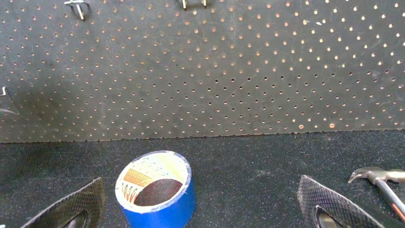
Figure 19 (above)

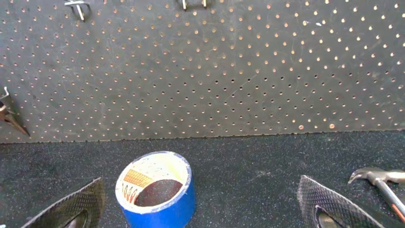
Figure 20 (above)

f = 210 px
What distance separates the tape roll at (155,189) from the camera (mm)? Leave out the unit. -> 288
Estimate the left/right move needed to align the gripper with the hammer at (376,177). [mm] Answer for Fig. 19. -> right: 219
